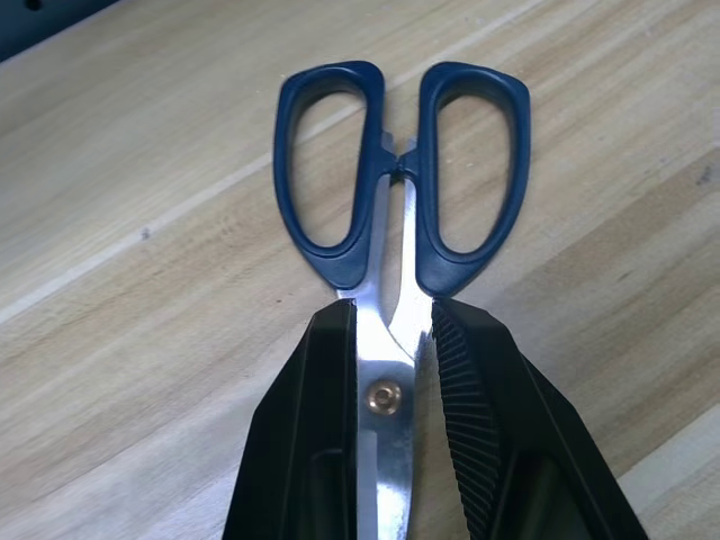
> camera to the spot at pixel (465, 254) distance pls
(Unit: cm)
About 13.4 centimeters
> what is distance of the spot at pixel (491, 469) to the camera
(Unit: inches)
About 2.6 inches
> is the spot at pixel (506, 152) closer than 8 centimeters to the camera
No
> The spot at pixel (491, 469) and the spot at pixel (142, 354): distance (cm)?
About 11.5 centimeters
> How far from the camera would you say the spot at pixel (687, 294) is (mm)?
About 128 millimeters
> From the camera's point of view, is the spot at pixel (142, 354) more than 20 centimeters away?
No
